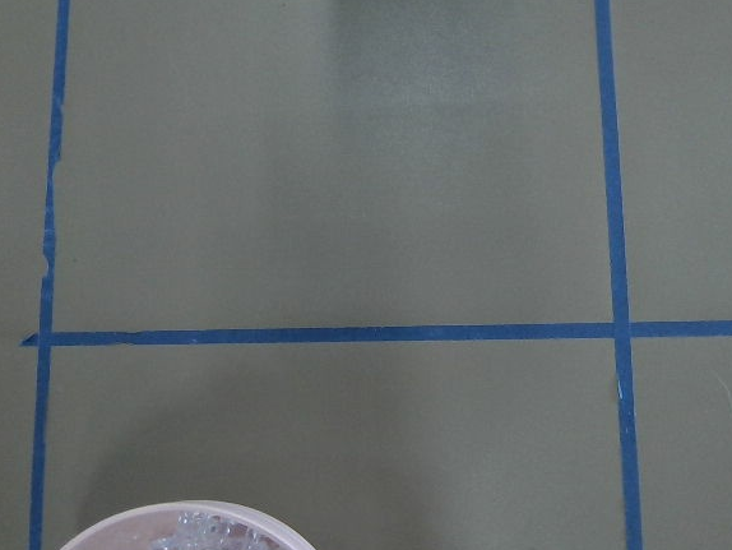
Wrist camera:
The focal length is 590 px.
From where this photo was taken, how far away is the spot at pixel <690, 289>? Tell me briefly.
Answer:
About 38.7 cm.
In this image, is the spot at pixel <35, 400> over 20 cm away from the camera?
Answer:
Yep.
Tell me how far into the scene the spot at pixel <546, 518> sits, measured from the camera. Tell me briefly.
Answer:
38.0 cm, roughly.
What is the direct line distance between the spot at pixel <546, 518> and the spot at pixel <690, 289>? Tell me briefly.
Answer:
It comes to 17.6 cm.
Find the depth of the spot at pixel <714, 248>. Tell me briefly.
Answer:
Depth: 38.8 cm.
